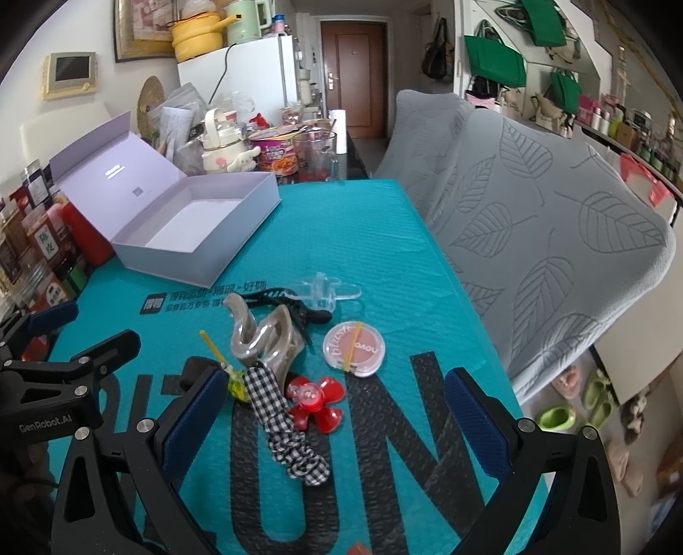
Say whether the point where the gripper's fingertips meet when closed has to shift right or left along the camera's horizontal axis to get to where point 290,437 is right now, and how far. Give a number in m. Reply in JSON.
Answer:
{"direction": "left", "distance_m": 0.031}

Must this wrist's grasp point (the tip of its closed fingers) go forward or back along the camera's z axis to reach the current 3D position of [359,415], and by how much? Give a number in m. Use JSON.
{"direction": "forward", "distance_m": 0.064}

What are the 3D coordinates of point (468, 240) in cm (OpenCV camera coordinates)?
(23.5, -9.1, 41.8)

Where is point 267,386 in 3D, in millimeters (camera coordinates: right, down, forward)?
(-46, 64, 165)

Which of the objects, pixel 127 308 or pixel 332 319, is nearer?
pixel 332 319

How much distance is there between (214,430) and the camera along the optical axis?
0.600ft

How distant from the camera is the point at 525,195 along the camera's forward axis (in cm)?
31.3

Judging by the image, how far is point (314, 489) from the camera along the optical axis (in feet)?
0.498

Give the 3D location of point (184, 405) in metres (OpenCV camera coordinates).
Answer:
(-0.052, 0.039, 0.073)

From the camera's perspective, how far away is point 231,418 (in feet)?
0.629

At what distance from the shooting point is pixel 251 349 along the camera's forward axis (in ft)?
0.663

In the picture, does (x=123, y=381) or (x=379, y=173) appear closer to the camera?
(x=123, y=381)

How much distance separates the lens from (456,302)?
0.260 m

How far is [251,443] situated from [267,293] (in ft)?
0.496

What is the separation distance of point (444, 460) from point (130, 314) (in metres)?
0.395

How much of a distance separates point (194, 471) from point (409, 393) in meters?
0.195

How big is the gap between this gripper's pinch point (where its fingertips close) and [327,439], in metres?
0.094

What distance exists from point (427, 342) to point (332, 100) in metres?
3.950

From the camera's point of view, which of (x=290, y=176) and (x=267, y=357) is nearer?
(x=267, y=357)

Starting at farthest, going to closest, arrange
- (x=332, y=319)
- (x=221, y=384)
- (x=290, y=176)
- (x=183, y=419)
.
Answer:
1. (x=290, y=176)
2. (x=332, y=319)
3. (x=221, y=384)
4. (x=183, y=419)

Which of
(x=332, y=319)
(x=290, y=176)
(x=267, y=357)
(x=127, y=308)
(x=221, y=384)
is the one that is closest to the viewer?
(x=221, y=384)

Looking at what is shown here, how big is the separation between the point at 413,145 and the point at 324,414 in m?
0.812

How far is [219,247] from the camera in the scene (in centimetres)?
30.9

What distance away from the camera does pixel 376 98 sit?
3035mm

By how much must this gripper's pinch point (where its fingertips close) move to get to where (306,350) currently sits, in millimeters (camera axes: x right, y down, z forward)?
(-28, 18, 110)

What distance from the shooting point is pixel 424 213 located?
2.285 ft

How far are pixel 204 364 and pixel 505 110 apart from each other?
215.4 centimetres
